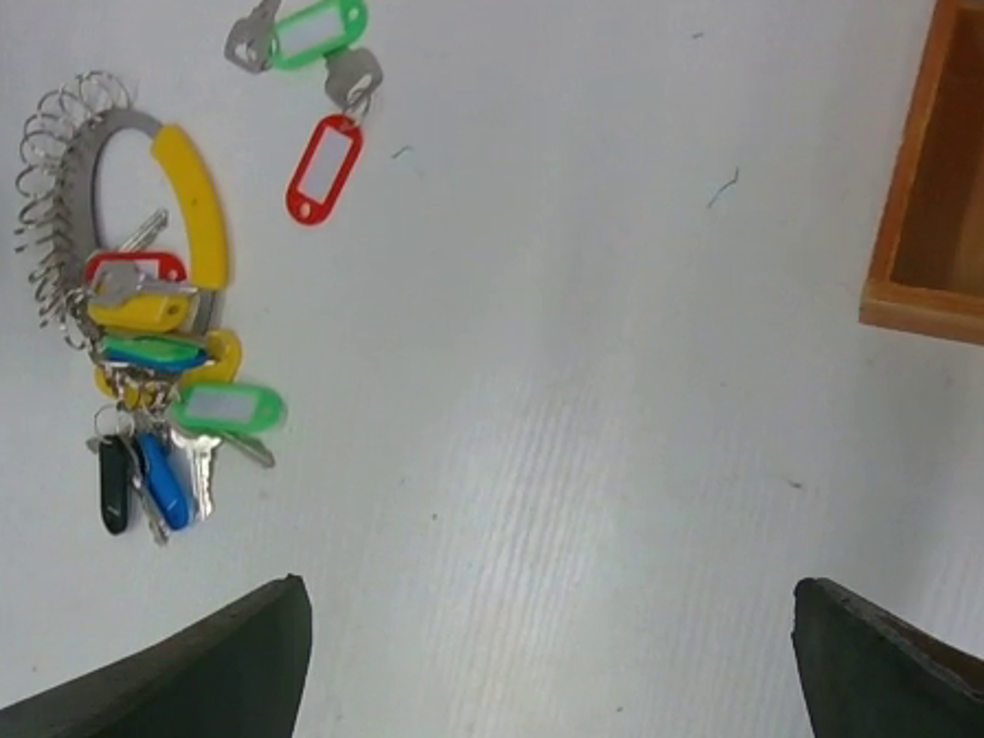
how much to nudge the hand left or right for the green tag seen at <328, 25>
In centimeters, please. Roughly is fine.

10 left

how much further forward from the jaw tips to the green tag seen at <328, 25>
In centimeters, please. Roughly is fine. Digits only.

30

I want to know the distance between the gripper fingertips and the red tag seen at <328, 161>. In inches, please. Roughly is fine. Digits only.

11

